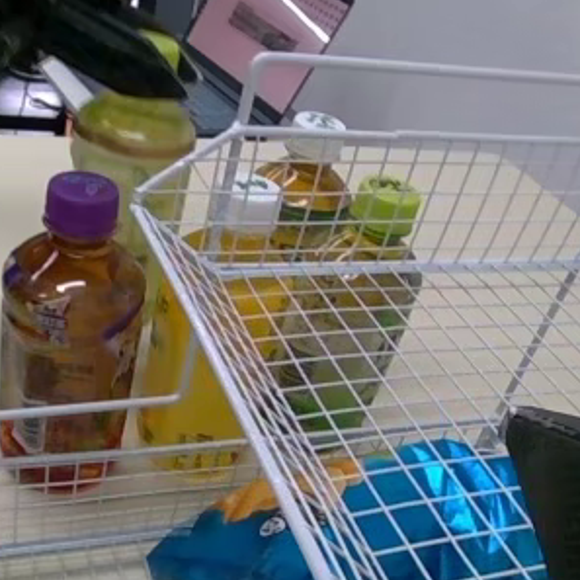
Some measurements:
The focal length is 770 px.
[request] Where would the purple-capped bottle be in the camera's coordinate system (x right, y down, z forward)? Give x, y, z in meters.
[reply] -0.048, -0.029, 0.308
